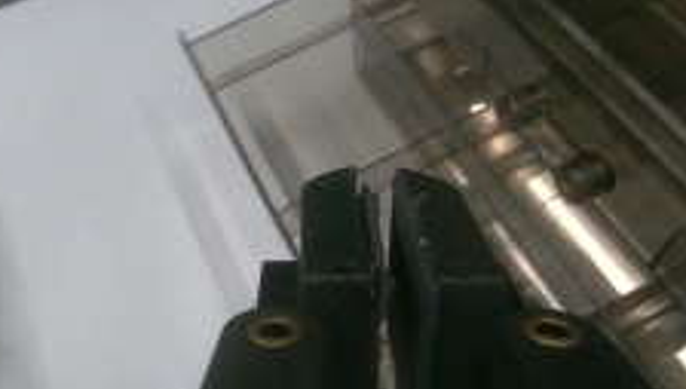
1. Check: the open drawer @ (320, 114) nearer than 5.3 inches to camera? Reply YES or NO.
NO
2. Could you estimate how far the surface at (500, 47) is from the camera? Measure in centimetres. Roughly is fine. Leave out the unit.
18
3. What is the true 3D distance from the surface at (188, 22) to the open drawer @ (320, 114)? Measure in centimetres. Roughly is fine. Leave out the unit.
9
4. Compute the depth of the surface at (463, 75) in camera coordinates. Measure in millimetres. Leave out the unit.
208
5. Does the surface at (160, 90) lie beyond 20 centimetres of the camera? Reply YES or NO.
YES
